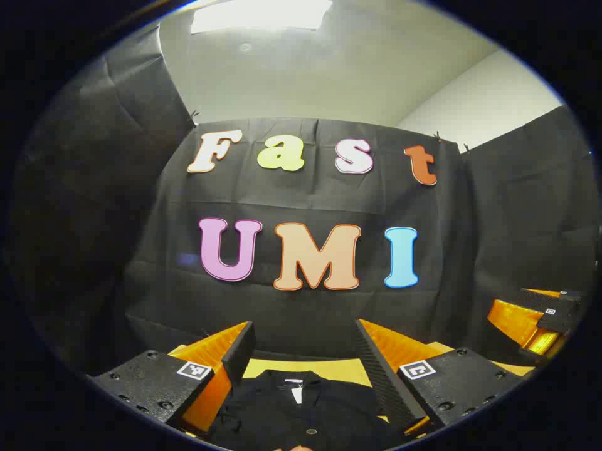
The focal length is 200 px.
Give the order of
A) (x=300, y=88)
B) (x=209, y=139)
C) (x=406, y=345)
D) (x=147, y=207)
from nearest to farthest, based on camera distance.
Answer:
(x=406, y=345) < (x=147, y=207) < (x=209, y=139) < (x=300, y=88)

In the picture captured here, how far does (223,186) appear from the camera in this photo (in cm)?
83.9

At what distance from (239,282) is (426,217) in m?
0.842

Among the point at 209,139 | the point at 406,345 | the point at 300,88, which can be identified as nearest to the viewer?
the point at 406,345

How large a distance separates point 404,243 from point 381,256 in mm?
116

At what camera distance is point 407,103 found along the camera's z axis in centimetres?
138.6

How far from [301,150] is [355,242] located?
533 mm

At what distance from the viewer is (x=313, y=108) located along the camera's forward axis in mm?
1678

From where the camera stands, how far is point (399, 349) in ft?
0.275

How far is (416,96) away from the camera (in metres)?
1.252

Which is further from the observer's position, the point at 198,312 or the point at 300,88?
the point at 300,88

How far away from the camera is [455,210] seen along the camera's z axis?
67.7 centimetres

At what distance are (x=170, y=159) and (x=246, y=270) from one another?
2.517 ft

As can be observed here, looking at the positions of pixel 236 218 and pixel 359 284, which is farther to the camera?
pixel 236 218

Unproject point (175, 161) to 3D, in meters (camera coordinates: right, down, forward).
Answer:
(-0.664, -0.387, 0.847)

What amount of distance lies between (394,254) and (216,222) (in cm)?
74.4

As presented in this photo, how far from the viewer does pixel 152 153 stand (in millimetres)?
671

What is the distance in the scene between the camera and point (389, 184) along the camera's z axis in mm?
790

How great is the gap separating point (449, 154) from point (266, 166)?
3.017 feet

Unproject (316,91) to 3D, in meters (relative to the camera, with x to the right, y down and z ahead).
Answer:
(0.136, -1.398, 1.426)

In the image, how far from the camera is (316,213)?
77.3 cm

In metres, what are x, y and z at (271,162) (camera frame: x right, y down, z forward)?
(-0.134, -0.326, 0.856)

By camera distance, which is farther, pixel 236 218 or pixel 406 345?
pixel 236 218
